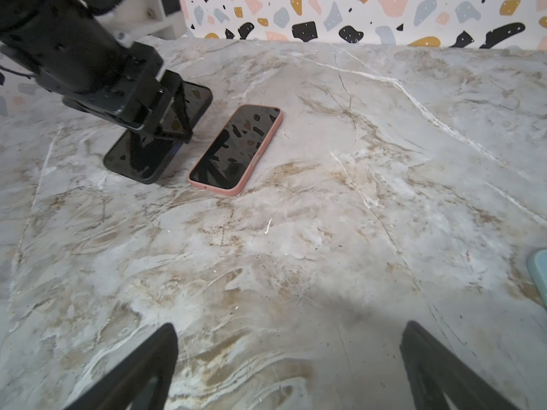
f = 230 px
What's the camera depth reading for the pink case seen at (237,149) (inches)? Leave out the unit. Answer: 11.7
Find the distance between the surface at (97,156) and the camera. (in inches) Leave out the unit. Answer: 14.4
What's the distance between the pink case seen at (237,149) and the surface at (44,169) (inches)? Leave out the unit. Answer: 12.2
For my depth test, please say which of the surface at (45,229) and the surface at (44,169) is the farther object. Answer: surface at (44,169)
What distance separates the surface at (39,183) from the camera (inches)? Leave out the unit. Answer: 14.0
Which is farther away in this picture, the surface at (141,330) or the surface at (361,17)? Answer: surface at (361,17)
